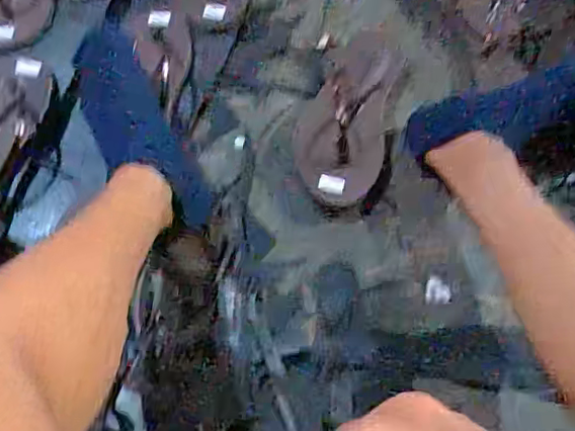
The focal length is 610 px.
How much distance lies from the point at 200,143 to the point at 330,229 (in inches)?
6.47

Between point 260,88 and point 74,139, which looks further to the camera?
point 260,88

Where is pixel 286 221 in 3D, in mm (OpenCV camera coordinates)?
(-1, 6, 601)

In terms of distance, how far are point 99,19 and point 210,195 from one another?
24.7 cm

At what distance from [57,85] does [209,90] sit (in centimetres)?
15.5

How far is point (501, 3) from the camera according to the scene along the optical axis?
70.5cm

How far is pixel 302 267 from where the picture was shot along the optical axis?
58.0 cm

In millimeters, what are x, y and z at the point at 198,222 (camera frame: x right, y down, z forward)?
(-85, 6, 587)

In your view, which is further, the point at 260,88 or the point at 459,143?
the point at 260,88

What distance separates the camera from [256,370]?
0.52m

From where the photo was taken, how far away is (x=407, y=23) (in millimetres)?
710

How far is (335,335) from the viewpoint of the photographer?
0.55m

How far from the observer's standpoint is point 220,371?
1.657 feet

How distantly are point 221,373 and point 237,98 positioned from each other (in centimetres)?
30.3

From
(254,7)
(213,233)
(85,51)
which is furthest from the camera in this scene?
(254,7)

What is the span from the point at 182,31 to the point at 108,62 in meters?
0.09

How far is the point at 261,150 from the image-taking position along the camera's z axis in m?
0.64

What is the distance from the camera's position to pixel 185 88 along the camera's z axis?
656 mm

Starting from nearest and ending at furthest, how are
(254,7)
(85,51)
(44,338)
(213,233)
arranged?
(44,338) → (213,233) → (85,51) → (254,7)

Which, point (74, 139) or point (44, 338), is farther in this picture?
point (74, 139)

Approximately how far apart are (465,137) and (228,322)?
29.3cm

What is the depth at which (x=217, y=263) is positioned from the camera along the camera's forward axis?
568 mm

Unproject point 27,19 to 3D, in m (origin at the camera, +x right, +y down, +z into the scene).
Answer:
(-0.281, -0.212, 0.658)
